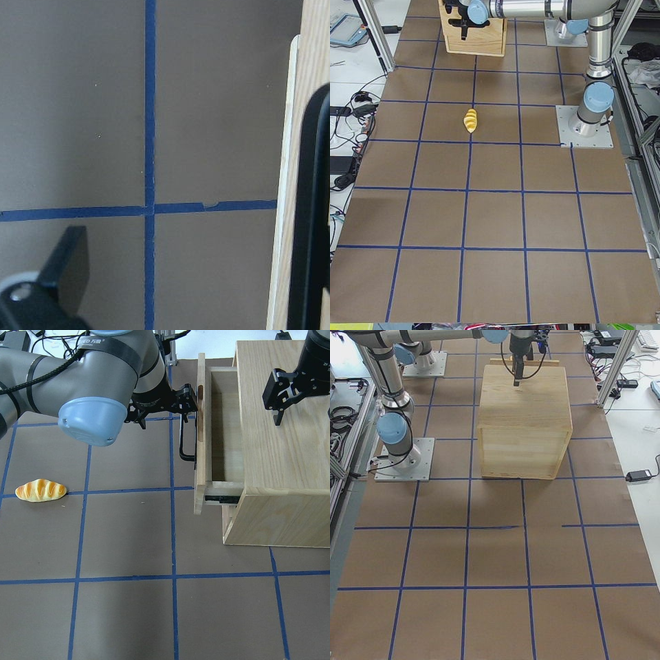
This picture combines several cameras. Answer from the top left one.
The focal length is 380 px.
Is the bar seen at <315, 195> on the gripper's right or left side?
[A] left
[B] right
[B]
